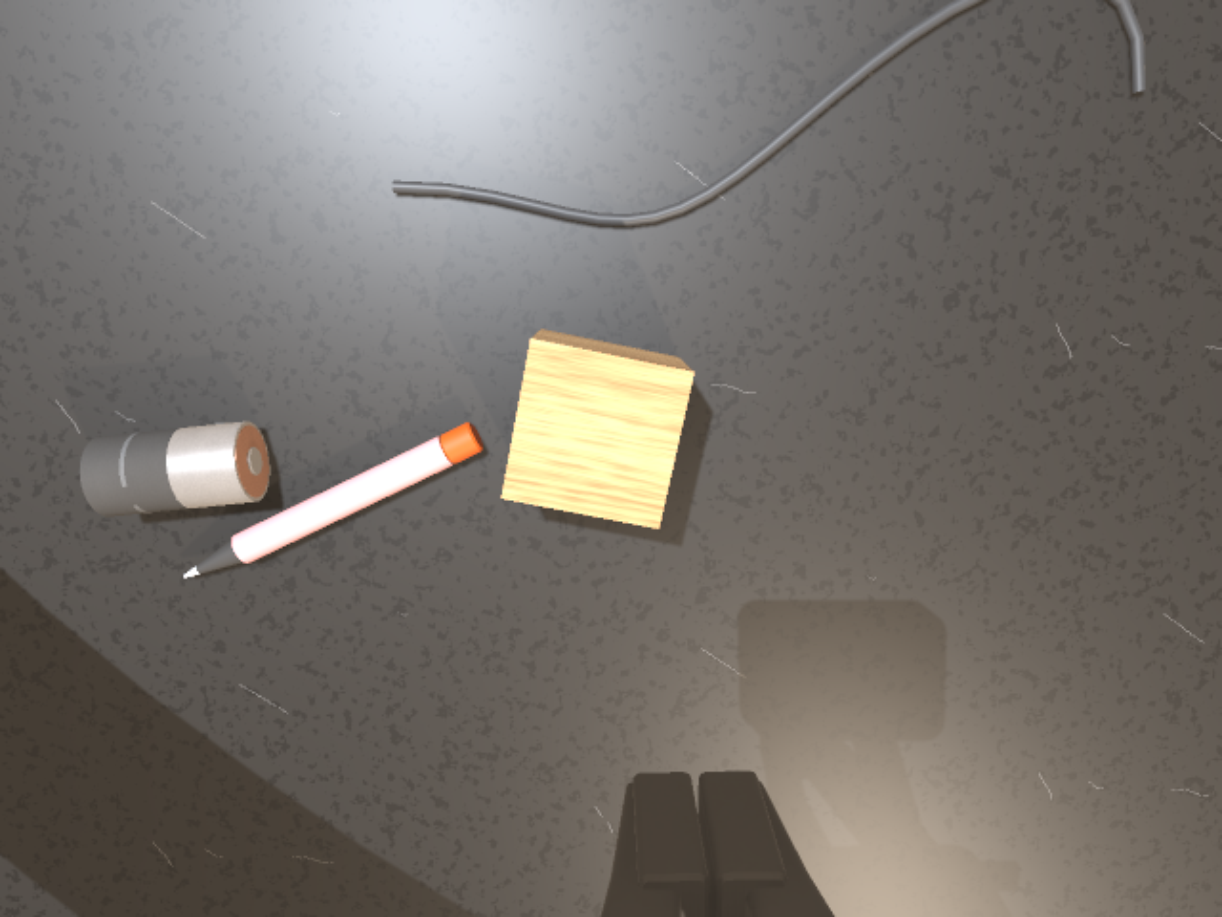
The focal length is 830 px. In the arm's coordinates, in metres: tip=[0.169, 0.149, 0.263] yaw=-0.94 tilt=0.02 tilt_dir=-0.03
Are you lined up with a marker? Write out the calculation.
Marker: at (346, 499)
Where the gripper would land: (630, 482)
Gap right in the image ≈ -0.117 m
Gap up in the image ≈ -0.016 m
Image right, in the arm's axes = (cos(yaw), sin(yaw)) = (cos(-0.94), sin(-0.94)) = (0.590, -0.808)
Image up, in the arm's axes = (-sin(yaw), cos(yaw)) = (0.808, 0.590)
Move = gap right × image right + gap up × image up = -0.117 × (0.590, -0.808) + (-0.016) × (0.808, 0.590) = (-0.082, 0.085) m
Target = tip + move = (0.169, 0.149) + (-0.082, 0.085) = (0.087, 0.234) m
Length of the move = √((-0.082)² + 0.085²) = 0.118 m
Lined up (within 0.02 m)? 0.118 ≥ 0.02, so no
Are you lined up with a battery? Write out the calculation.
Battery: at (174, 469)
Where the gripper would land: (630, 482)
Gap right in the image ≈ -0.176 m
Gap up in the image ≈ 0.003 m
Image right, in the arm's axes = (cos(yaw), sin(yaw)) = (cos(-0.94), sin(-0.94)) = (0.590, -0.808)
Image up, in the arm's axes = (-sin(yaw), cos(yaw)) = (0.808, 0.590)
Move = gap right × image right + gap up × image up = -0.176 × (0.590, -0.808) + 0.003 × (0.808, 0.590) = (-0.101, 0.144) m
Target = tip + move = (0.169, 0.149) + (-0.101, 0.144) = (0.068, 0.293) m
Length of the move = √((-0.101)² + 0.144²) = 0.176 m
Lined up (within 0.02 m)? 0.176 ≥ 0.02, so no
